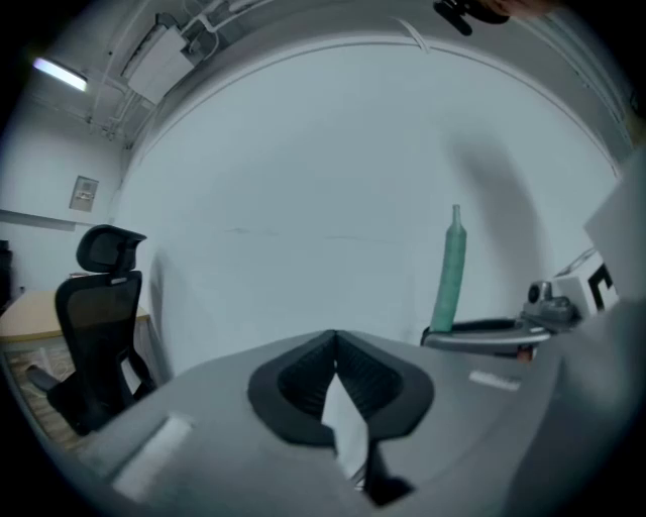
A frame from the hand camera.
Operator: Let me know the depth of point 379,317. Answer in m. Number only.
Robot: 0.309
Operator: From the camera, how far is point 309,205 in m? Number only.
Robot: 0.345
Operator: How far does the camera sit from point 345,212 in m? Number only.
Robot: 0.326
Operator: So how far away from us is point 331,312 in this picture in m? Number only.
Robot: 0.325
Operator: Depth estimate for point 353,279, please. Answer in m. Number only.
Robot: 0.318
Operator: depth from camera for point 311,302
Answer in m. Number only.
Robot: 0.335
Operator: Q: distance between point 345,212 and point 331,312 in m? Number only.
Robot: 0.223
